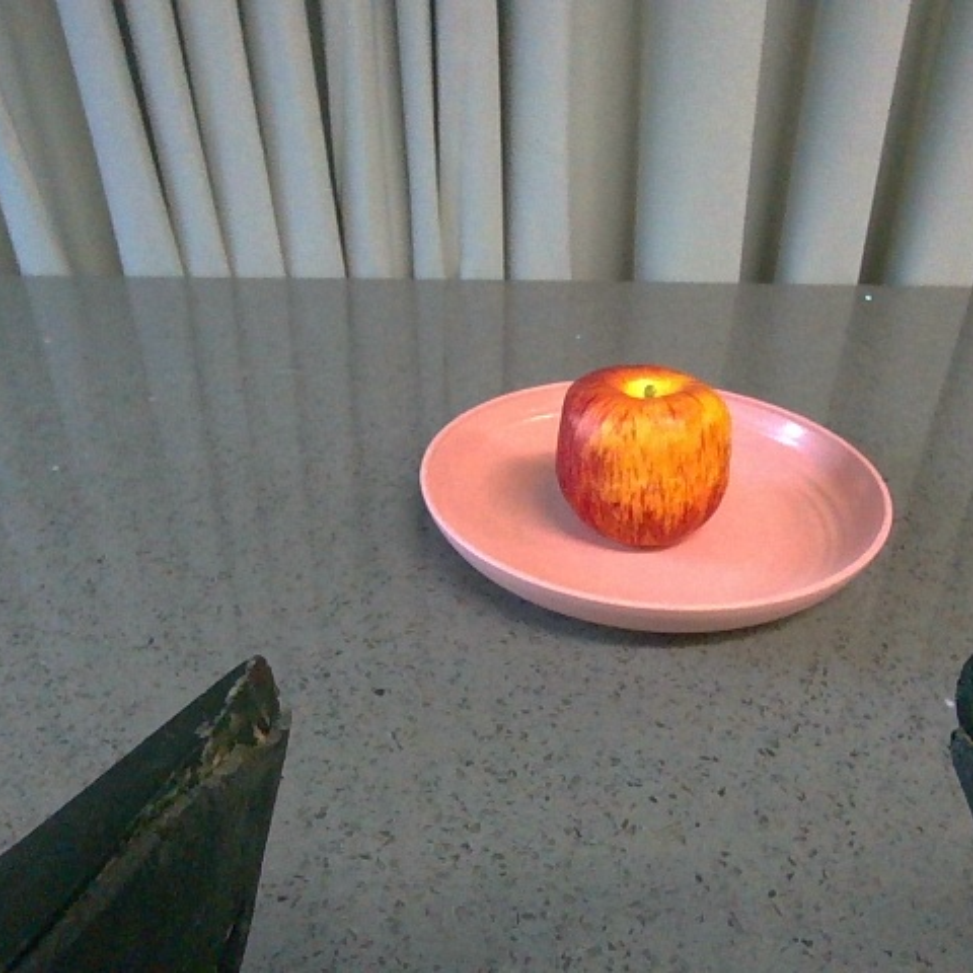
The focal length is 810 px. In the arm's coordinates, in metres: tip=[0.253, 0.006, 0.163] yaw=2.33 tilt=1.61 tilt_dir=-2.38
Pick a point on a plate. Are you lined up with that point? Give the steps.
Plate: pixel (799, 526)
Going straight down, the gripper lands: below the picture
Gap right in the picture ≈ 0.109 m
Gap up in the picture ≈ 0.221 m
Picture right, in the arm's axes = (cos(yaw), sin(yaw)) = (cos(2.33), sin(2.33)) = (-0.688, 0.725)
Picture up, in the arm's axes = (-sin(yaw), cos(yaw)) = (-0.725, -0.688)
Move = gap right × picture right + gap up × picture up = 0.109 × (-0.688, 0.725) + 0.221 × (-0.725, -0.688) = (-0.235, -0.073) m
Target = tip + move = (0.253, 0.006) + (-0.235, -0.073) = (0.018, -0.067) m
Distance to move = √((-0.235)² + (-0.073)²) = 0.246 m
Lined up (within 0.02 m)? 0.246 ≥ 0.02, so no
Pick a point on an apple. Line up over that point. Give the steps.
Apple: pixel (641, 461)
Going straight down, the gripper lands: below the picture
Gap right in the picture ≈ 0.033 m
Gap up in the picture ≈ 0.189 m
Picture right, in the arm's axes = (cos(yaw), sin(yaw)) = (cos(2.33), sin(2.33)) = (-0.688, 0.725)
Picture up, in the arm's axes = (-sin(yaw), cos(yaw)) = (-0.725, -0.688)
Move = gap right × picture right + gap up × picture up = 0.033 × (-0.688, 0.725) + 0.189 × (-0.725, -0.688) = (-0.160, -0.106) m
Target = tip + move = (0.253, 0.006) + (-0.160, -0.106) = (0.093, -0.100) m
Distance to move = √((-0.160)² + (-0.106)²) = 0.192 m
Lined up to begin with (within 0.02 m)? 0.192 ≥ 0.02, so no
